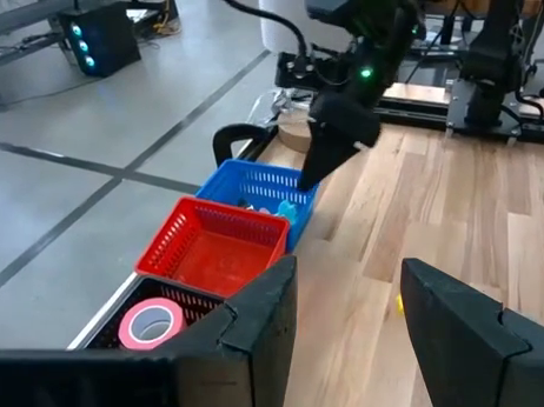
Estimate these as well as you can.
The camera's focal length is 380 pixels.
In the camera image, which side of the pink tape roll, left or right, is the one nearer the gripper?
right

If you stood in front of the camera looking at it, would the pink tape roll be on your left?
no

